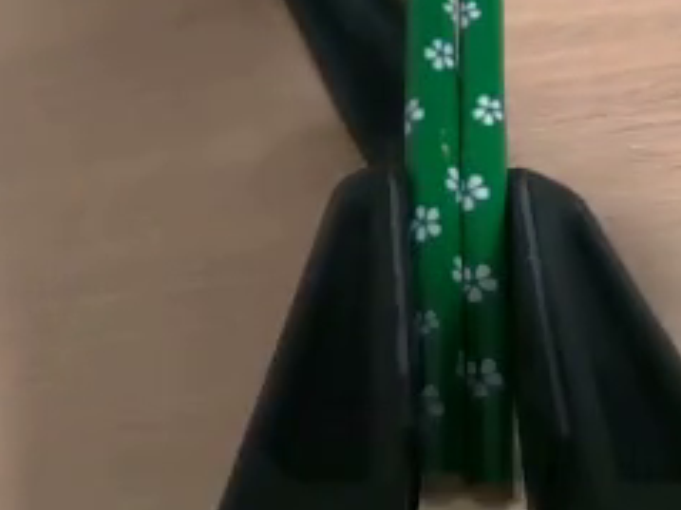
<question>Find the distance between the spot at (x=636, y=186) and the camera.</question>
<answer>14.5 cm.</answer>
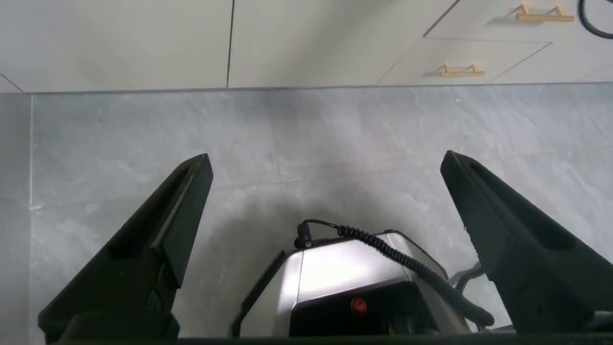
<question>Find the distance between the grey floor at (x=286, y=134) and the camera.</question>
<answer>86.2 cm.</answer>
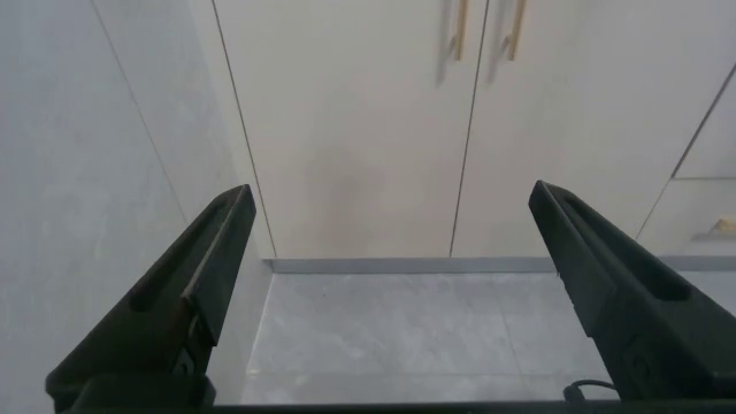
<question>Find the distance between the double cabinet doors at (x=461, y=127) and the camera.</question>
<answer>65.1 cm.</answer>
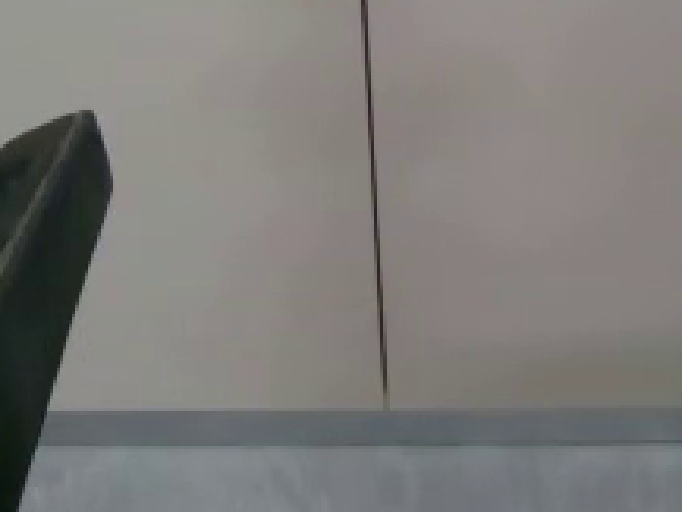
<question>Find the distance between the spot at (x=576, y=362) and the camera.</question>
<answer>73.4 cm.</answer>
